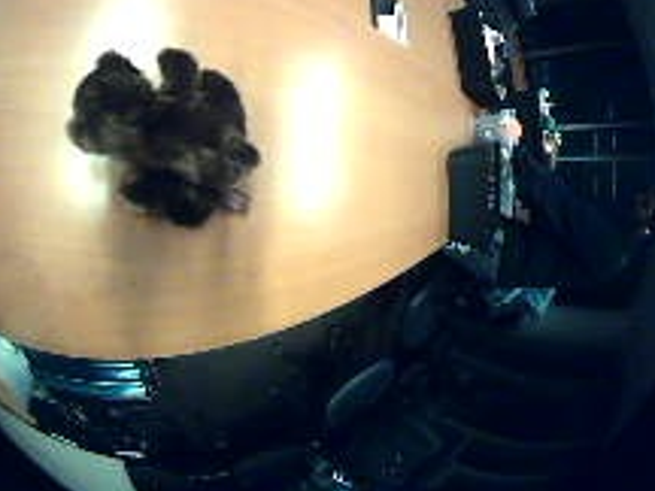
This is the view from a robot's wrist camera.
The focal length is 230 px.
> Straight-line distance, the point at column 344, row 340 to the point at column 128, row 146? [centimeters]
199.1 cm
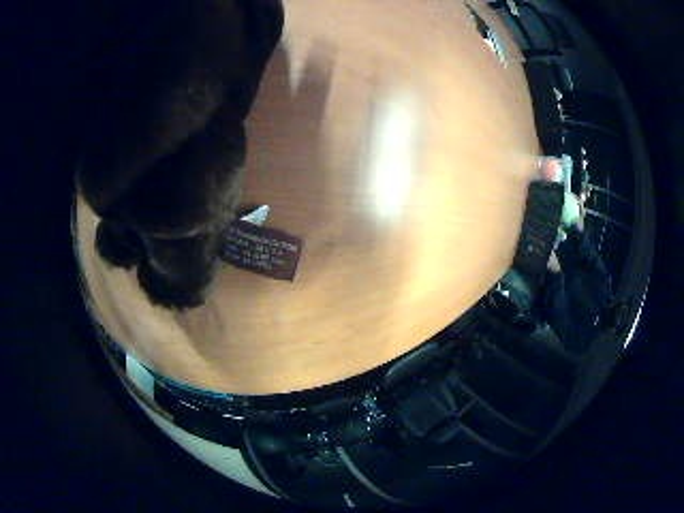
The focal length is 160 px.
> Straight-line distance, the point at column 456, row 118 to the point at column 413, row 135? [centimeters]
7.4 cm
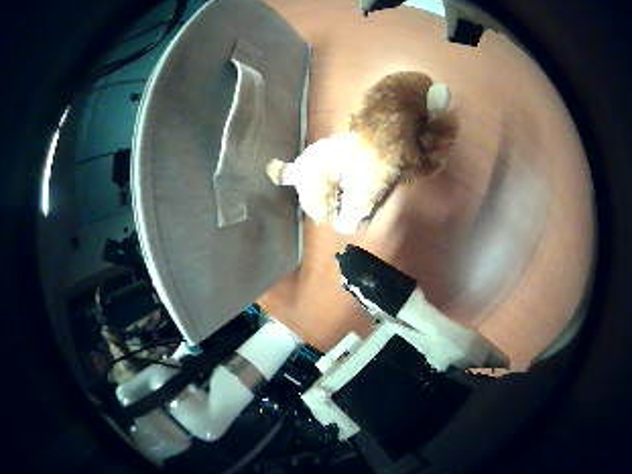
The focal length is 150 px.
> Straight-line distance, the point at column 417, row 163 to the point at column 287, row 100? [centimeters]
13.9 cm
